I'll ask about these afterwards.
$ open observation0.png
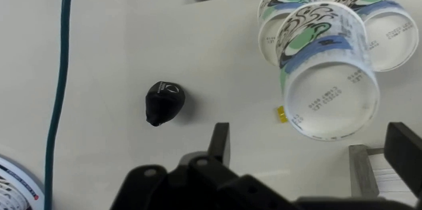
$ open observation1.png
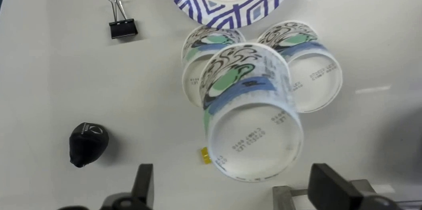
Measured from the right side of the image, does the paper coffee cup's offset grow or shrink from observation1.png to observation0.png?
Shrink
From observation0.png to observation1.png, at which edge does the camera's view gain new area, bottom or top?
Top
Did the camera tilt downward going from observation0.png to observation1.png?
No
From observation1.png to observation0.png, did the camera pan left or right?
Left
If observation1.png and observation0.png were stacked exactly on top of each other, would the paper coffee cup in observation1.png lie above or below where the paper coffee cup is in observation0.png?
Below
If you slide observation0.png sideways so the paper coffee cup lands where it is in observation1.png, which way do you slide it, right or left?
Left
